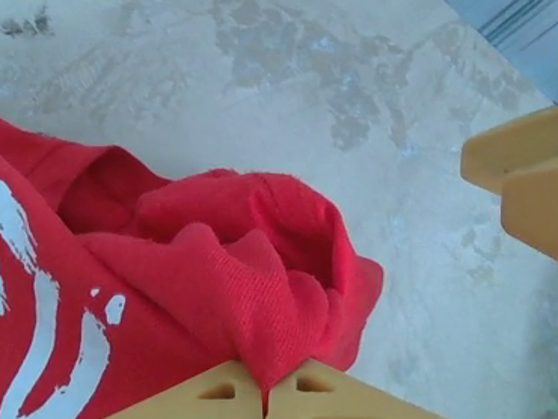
camera depth of pixel 462,348 (centimetres): 40.0
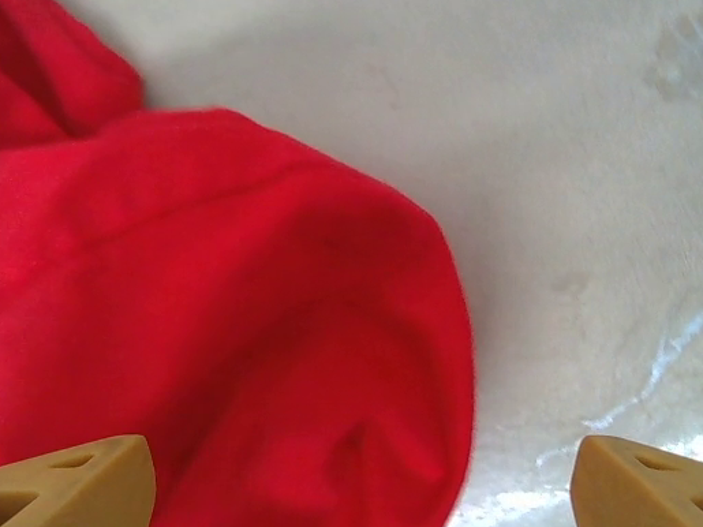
camera depth of pixel 307,17 (centimetres): 16.7
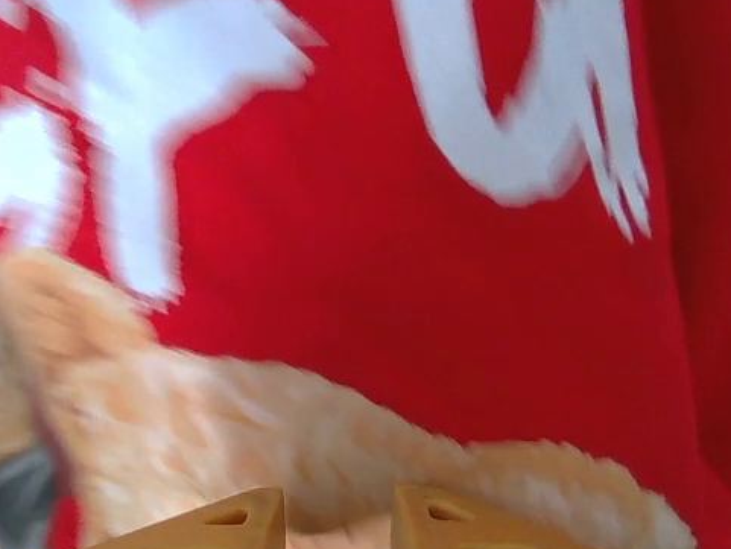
camera depth of the red cloth located at 491,301 (centimetres): 8.4
